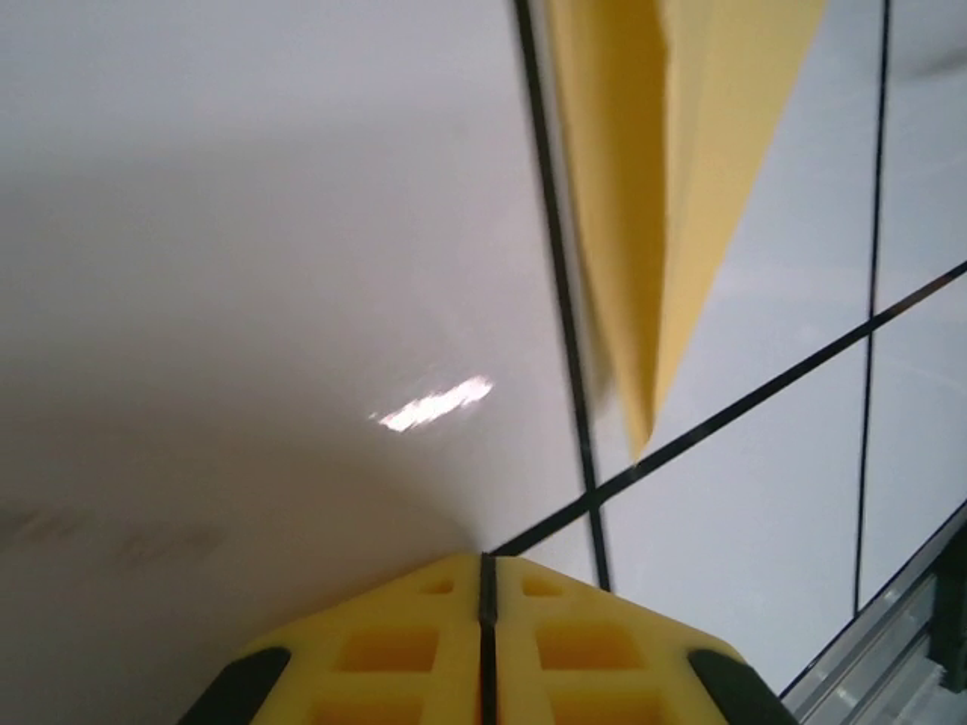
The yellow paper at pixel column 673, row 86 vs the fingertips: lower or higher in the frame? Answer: The yellow paper at pixel column 673, row 86 is higher in the frame.
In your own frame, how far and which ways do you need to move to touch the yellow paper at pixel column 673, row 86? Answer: Shift 3 cm to the right, 7 cm up and 4 cm forward.
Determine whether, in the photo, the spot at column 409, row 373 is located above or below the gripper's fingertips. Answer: In the photo, the spot at column 409, row 373 is above the gripper's fingertips.
